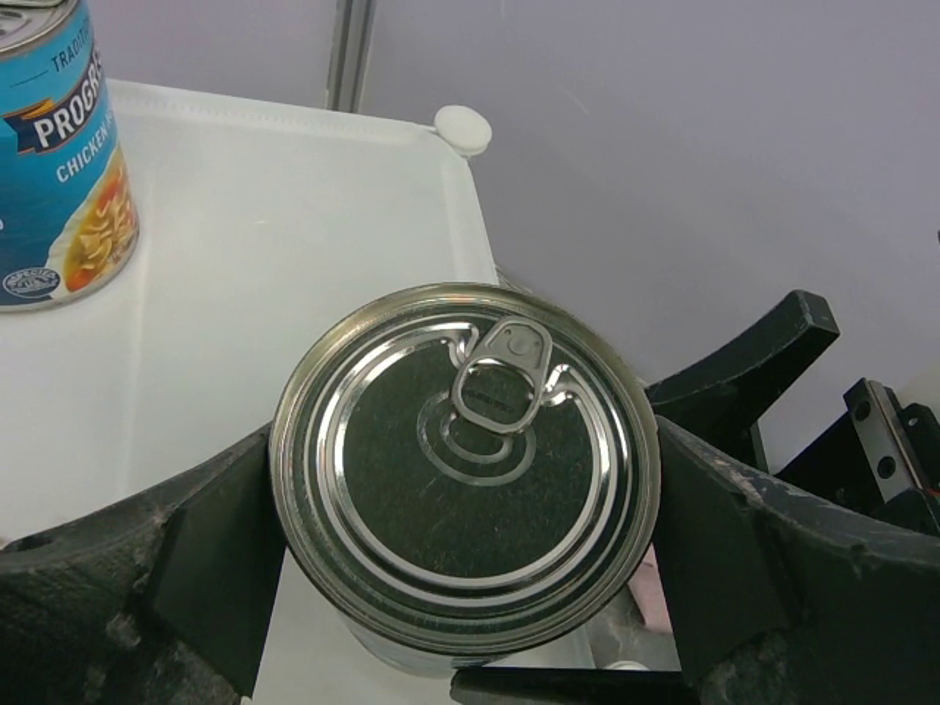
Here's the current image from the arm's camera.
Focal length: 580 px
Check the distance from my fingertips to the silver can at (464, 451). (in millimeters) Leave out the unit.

41

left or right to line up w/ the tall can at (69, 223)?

left

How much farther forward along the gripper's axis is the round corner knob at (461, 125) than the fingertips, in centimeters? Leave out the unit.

24.0

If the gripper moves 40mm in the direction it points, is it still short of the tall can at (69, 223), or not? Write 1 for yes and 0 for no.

1

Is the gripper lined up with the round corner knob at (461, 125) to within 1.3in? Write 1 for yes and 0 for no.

0

